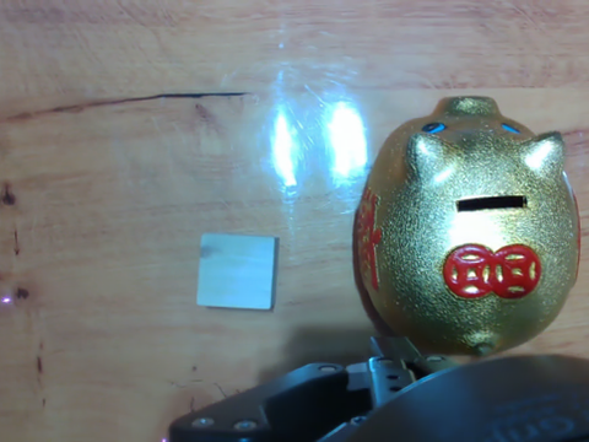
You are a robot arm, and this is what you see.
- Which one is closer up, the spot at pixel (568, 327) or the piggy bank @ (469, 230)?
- The piggy bank @ (469, 230)
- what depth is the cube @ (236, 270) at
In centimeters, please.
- Approximately 37.5 cm
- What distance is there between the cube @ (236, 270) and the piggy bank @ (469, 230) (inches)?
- Approximately 6.2 in
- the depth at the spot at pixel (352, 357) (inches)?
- Approximately 16.5 in
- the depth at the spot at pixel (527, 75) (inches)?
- Approximately 16.5 in
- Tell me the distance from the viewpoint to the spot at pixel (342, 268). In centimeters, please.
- Approximately 41.9 cm
